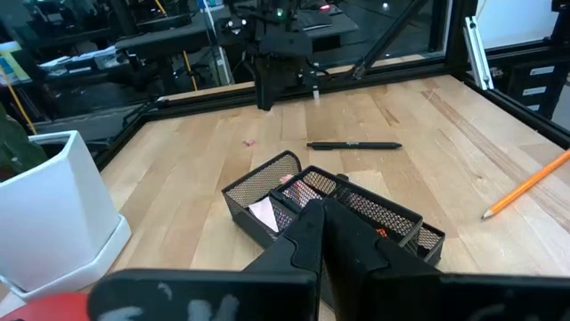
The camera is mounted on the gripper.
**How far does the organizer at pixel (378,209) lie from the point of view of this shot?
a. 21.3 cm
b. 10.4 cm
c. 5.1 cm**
a.

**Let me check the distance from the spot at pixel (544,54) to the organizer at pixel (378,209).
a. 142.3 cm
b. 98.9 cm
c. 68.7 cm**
c.

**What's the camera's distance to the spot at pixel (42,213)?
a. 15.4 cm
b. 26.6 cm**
b.

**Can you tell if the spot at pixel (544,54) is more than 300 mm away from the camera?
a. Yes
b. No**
a.

